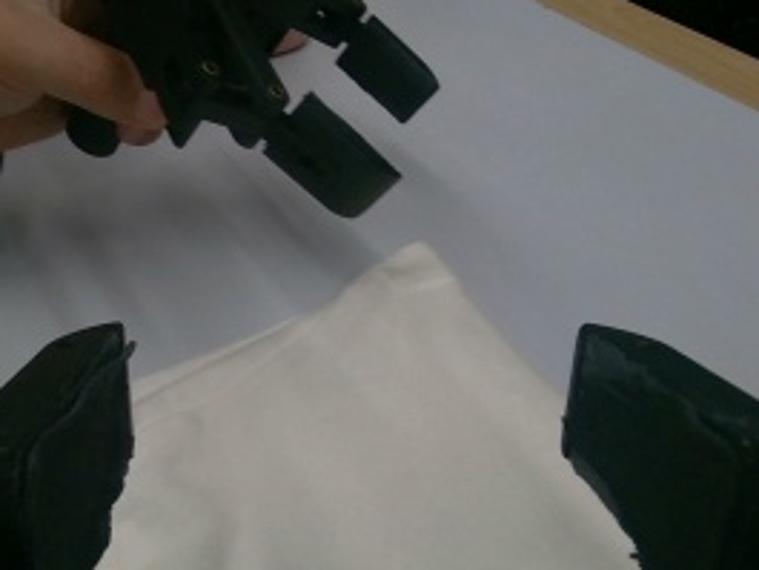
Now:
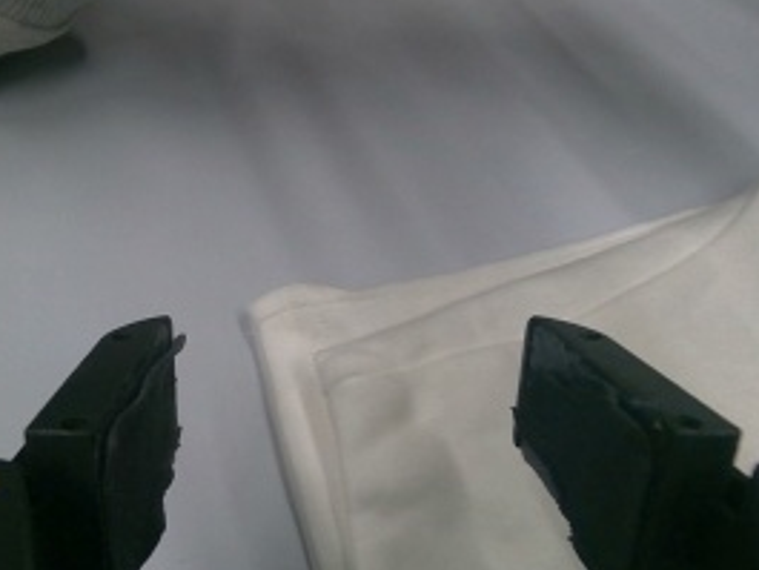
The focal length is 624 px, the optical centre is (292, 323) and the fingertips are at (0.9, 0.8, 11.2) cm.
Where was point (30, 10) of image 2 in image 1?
out of view
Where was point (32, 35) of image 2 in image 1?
out of view
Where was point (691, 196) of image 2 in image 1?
[322, 295]
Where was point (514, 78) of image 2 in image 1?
[236, 228]
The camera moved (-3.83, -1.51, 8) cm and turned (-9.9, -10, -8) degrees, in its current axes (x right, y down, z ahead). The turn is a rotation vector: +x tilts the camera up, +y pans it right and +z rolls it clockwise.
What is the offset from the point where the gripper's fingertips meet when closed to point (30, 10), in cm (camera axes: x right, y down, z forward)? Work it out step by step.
Match in image 1: out of view, so can't triangulate
Depth by eye ≈ 19.2 cm
Right of the camera ≈ -8.2 cm
Down from the camera ≈ -9.8 cm
Offset = (right, down, depth) − fingertips = (-8.2, -9.8, 19.2) − (0.9, 0.8, 11.2) = (-9.1, -10.6, 8.0) cm
Between the fingers? no
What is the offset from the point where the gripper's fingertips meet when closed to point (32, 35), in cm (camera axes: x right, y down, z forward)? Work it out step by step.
Match in image 1: out of view, so can't triangulate
Depth by eye ≈ 20.1 cm
Right of the camera = (x − centre x) × depth ÷ focal length = (32 − 292) × 20.1 ÷ 624 = -8.4 cm
Down from the camera = (y − centre y) × depth ÷ focal length = (35 − 323) × 20.1 ÷ 624 = -9.3 cm
Offset = (right, down, depth) − fingertips = (-8.4, -9.3, 20.1) − (0.9, 0.8, 11.2) = (-9.3, -10.1, 8.9) cm
Between the fingers? no
